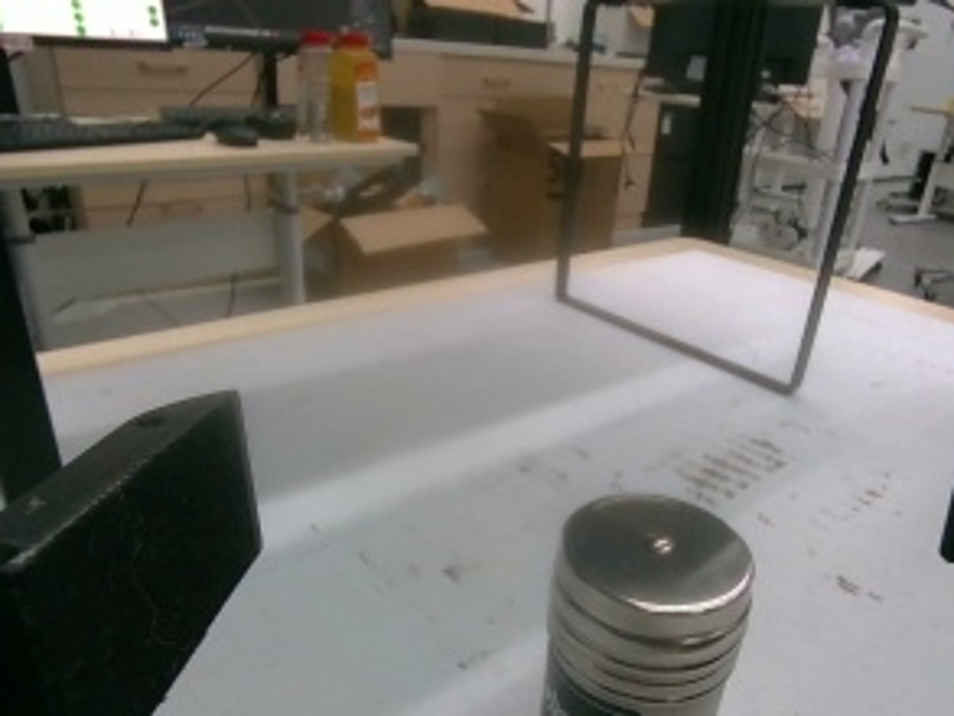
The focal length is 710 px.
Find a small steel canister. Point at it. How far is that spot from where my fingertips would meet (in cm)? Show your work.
Where the fingertips would meet: pixel (588, 438), depth ≈ 11.4 cm
Small steel canister: pixel (656, 561), depth ≈ 14.1 cm
Forward = object depth - fingertip depth = 14.1 - 11.4 = 2.7 cm
Right of the fingertips ≈ 1.6 cm
Down from the fingertips ≈ 2.6 cm
Straight-line distance = sqrt(forward^2 + right^2 + down^2) = sqrt(2.7^2 + 1.6^2 + 2.6^2) = 4.1 cm
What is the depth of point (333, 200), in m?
2.214
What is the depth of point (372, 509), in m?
0.282
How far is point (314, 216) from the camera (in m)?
2.219
